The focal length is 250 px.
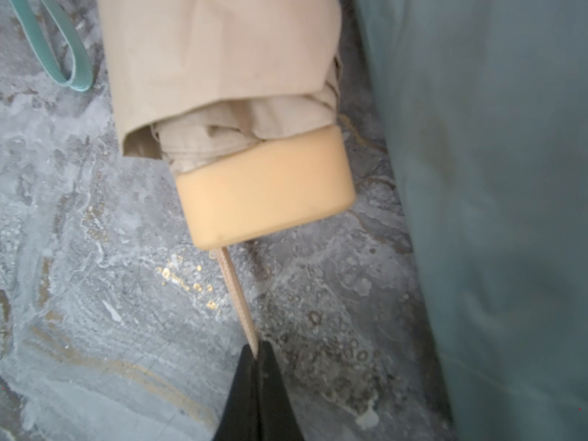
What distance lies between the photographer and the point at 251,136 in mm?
63

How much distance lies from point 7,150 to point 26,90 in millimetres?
29

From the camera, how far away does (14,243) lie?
10.3 centimetres

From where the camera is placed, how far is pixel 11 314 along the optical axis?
0.105 meters

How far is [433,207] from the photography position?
6.9cm

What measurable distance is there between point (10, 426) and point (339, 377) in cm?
16.7

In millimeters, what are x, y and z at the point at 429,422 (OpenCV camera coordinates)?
(47, 67, 97)

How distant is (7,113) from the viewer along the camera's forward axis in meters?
0.101

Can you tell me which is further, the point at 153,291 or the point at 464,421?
the point at 153,291

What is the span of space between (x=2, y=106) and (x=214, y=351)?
15.0 cm

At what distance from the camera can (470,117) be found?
2.28 inches

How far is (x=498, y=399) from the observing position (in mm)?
64

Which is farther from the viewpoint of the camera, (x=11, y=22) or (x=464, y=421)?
(x=11, y=22)

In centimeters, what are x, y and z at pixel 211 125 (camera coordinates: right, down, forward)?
(-2.1, -2.3, 6.0)

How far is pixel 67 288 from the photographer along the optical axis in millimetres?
102

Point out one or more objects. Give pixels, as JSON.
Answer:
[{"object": "cream umbrella", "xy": [263, 199]}]

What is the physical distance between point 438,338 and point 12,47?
207mm
